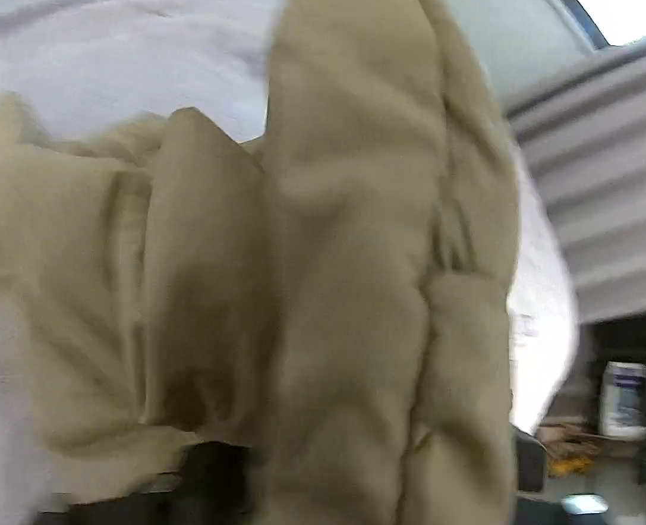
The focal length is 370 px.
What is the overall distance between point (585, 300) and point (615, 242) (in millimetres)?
247

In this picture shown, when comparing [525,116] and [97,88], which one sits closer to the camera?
[97,88]

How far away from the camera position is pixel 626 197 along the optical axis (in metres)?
0.884

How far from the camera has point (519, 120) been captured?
1150mm

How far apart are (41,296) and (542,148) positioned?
1403 millimetres

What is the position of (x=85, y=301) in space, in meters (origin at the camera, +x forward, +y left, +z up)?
(0.185, 0.140, -0.018)

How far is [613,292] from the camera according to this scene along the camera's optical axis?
3.232ft

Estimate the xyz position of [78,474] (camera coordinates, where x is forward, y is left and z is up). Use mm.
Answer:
(155, 147, -119)

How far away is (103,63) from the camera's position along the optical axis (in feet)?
0.998

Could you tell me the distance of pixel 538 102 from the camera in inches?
42.22

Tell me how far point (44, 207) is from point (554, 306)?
31.96 inches

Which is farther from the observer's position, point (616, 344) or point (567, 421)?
point (567, 421)

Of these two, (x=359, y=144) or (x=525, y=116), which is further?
(x=525, y=116)

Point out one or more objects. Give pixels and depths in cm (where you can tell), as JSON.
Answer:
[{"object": "lilac bed cover", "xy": [21, 60]}, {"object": "beige padded jacket", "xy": [349, 208]}, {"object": "white bottle", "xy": [624, 394], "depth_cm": 81.6}]

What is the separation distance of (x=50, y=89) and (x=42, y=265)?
0.216 meters

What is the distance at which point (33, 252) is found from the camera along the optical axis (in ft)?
0.572

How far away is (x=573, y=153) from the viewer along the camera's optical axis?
101.6 centimetres

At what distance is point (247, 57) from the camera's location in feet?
1.359
